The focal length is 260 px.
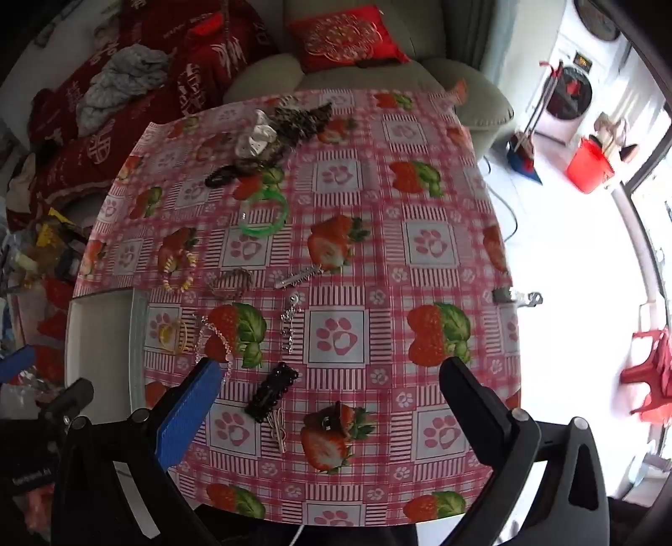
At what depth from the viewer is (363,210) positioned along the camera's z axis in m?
0.392

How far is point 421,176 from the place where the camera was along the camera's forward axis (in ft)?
1.361

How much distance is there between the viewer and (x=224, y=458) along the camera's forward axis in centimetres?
27.6

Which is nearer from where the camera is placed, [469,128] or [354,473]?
[354,473]

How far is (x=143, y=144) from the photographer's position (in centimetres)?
47.5

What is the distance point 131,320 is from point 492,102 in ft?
3.781

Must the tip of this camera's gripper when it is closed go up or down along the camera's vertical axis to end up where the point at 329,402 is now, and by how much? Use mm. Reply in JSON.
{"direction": "down", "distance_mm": 110}

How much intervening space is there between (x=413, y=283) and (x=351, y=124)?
14.41 inches

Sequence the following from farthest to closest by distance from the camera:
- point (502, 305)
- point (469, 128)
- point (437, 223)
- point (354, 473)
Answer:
point (469, 128) > point (437, 223) > point (502, 305) > point (354, 473)

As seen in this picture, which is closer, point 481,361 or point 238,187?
point 481,361

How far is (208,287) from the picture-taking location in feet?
1.177

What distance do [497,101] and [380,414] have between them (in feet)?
3.249

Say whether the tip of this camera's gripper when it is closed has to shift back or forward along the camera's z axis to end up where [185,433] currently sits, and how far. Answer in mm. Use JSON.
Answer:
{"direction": "back", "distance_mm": 54}

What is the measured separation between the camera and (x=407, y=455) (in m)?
0.273

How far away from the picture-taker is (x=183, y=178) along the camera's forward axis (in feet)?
1.450

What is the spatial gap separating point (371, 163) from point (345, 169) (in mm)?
50

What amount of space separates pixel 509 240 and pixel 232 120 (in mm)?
1234

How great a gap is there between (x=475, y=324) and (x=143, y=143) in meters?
0.840

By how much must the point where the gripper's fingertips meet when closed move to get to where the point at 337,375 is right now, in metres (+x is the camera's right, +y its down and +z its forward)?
(0.009, 0.075, 0.184)

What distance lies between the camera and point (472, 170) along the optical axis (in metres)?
0.421

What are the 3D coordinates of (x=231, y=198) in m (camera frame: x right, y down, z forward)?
(-0.171, -0.153, 0.412)

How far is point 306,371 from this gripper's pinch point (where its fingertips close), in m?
0.202

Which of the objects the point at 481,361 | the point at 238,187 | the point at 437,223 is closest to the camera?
the point at 481,361

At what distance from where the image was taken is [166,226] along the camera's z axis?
40.2cm

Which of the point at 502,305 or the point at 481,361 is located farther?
the point at 502,305

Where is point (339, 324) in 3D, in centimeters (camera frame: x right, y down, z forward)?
(1.4, 5.0, 33.5)

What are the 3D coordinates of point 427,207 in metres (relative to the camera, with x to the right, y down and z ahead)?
(0.162, -0.129, 0.391)
